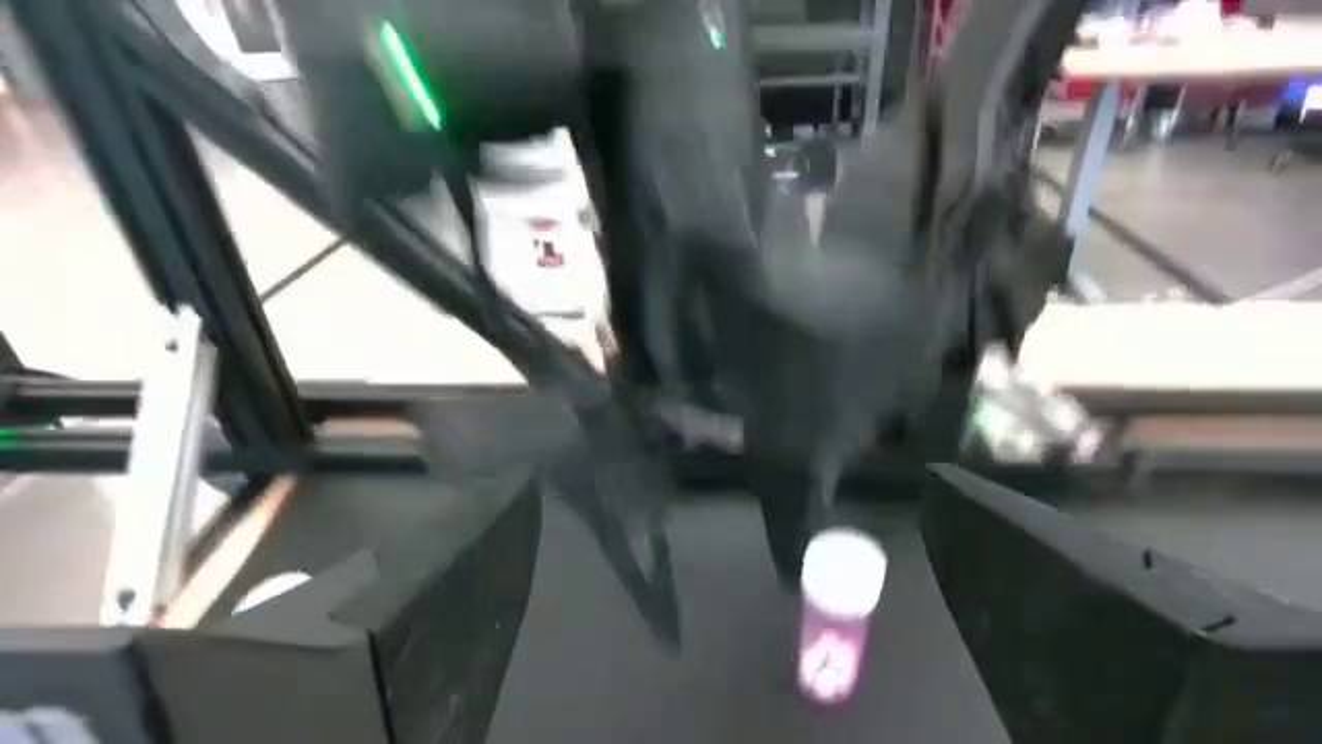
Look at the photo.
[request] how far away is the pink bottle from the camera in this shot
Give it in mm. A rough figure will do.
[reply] 222
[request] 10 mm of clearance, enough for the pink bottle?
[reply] no
